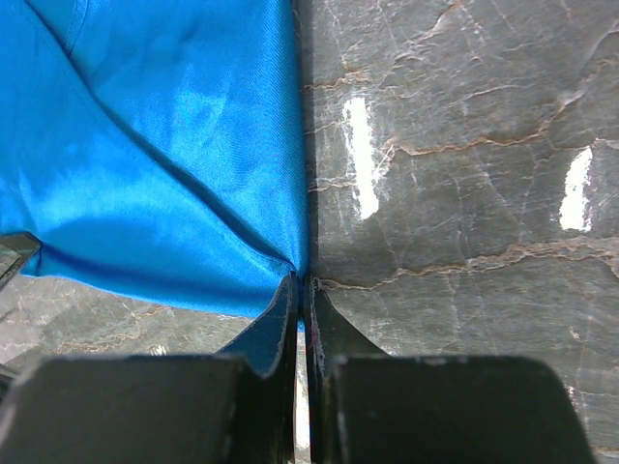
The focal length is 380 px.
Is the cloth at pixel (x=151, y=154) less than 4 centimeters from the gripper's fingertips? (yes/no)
No
